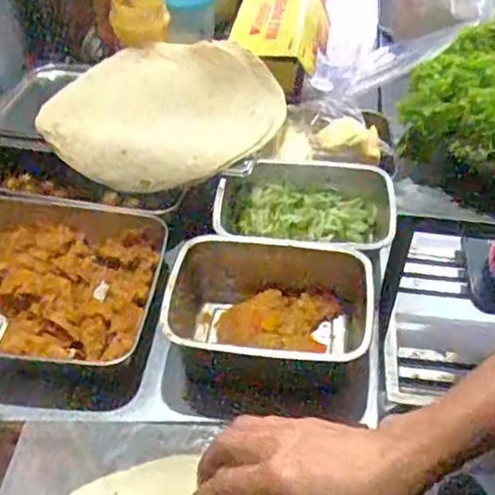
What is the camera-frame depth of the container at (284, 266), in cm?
59.6
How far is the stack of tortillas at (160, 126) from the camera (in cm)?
75.2
